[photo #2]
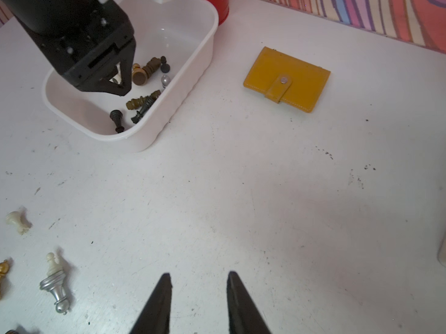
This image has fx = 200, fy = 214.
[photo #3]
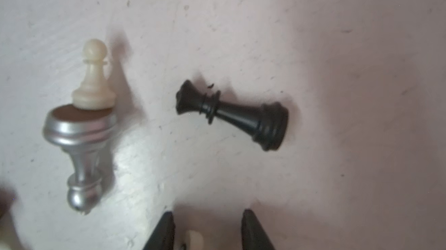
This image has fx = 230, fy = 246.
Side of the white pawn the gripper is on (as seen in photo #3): right
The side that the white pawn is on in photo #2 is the left.
